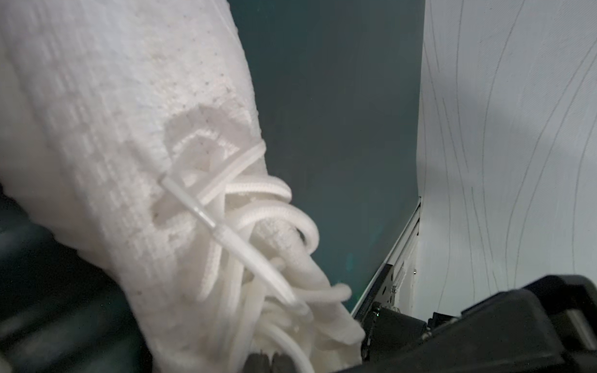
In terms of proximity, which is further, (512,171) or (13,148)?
(512,171)

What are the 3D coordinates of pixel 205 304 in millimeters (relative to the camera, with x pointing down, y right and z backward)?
(30, -26, -85)

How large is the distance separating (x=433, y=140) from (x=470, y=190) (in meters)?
0.105

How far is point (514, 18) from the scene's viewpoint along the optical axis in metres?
0.503

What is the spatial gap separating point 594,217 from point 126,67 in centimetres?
67.1

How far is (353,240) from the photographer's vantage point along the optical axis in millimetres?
336

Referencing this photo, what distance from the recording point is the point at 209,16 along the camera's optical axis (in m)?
0.091

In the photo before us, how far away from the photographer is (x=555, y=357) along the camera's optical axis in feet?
0.368

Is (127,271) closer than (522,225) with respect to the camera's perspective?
Yes

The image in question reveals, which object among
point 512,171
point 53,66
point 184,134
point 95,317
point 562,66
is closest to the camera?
point 53,66

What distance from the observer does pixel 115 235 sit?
0.071 metres

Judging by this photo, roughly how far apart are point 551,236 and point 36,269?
68.3 centimetres

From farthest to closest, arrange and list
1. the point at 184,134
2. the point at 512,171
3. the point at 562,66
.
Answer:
1. the point at 512,171
2. the point at 562,66
3. the point at 184,134

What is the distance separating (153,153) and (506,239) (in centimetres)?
66.5

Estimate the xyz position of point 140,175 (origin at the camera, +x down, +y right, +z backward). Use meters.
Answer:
(-0.002, -0.037, -0.072)

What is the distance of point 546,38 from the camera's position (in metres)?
0.494

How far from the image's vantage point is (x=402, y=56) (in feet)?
1.362

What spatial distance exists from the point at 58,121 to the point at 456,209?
65.8 cm

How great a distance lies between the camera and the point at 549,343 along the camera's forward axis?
0.371ft

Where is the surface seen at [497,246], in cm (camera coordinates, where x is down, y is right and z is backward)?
(10.0, 35.1, -61.3)

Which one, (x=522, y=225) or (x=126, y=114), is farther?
(x=522, y=225)

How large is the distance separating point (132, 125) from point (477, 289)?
2.381 ft

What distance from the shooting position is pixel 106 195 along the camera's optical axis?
0.068 m
